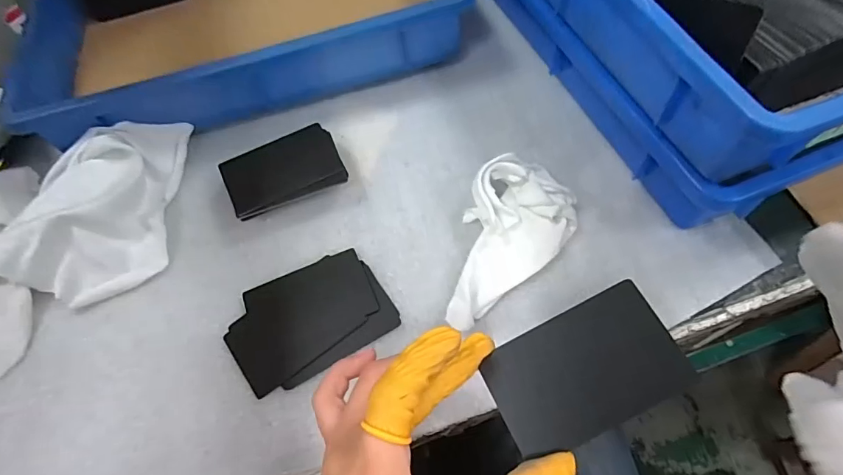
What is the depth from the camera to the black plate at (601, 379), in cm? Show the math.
Edges: (501, 416), (666, 328)
True size parallel to the image plane: about 8.8 cm
Apparent size = sqrt((666 - 501)^2 + (416 - 328)^2) = 187 px
Focal length: about 460 px
Distance from the camera = focal length * true size / apparent size = 460 * 8.8 / 187 = 21.6 cm
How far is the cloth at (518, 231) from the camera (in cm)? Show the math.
Edges: (552, 176), (445, 319)
True size parallel to the image plane: about 12.6 cm
Apparent size = sqrt((552 - 445)^2 + (319 - 176)^2) = 179 px
Distance from the camera = focal length * true size / apparent size = 460 * 12.6 / 179 = 32.4 cm
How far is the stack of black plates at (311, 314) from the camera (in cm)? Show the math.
Edges: (234, 360), (375, 278)
True size parallel to the image plane: about 11.2 cm
Apparent size = sqrt((375 - 234)^2 + (360 - 278)^2) = 163 px
Distance from the camera = focal length * true size / apparent size = 460 * 11.2 / 163 = 31.6 cm
